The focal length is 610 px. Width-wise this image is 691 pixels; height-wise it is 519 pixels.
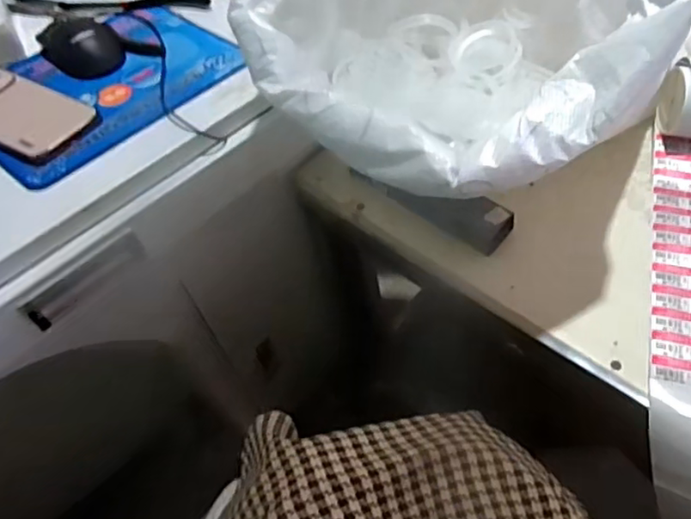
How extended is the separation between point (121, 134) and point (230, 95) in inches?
4.35

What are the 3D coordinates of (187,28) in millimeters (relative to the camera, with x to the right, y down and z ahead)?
(-178, -272, 747)

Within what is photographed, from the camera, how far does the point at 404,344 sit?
3.700 feet

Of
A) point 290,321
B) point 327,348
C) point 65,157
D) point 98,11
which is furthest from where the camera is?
point 327,348

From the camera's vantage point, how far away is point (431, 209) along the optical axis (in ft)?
2.133

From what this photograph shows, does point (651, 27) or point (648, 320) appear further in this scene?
point (648, 320)

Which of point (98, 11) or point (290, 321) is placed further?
point (290, 321)

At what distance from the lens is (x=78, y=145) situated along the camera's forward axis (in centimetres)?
63.4

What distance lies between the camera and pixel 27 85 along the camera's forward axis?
2.295 ft

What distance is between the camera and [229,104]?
0.651 meters

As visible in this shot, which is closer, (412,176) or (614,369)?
(412,176)

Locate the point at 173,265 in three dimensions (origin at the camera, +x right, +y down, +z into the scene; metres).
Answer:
(-0.173, 0.004, 0.685)

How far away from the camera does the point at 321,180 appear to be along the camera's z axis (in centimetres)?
71.9

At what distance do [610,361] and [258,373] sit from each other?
1.811 ft

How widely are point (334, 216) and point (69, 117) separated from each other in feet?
0.937

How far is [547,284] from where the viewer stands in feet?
1.935

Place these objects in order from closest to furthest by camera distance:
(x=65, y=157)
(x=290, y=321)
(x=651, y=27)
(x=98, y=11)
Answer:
(x=651, y=27) → (x=65, y=157) → (x=98, y=11) → (x=290, y=321)

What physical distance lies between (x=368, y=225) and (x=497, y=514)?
13.10 inches

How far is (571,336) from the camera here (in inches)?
21.68

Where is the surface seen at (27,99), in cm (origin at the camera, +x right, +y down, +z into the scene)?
(-31.5, -16.6, 68.3)

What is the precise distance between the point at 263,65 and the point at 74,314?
308 mm

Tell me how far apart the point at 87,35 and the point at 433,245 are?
441 millimetres

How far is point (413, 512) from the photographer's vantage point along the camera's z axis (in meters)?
0.494
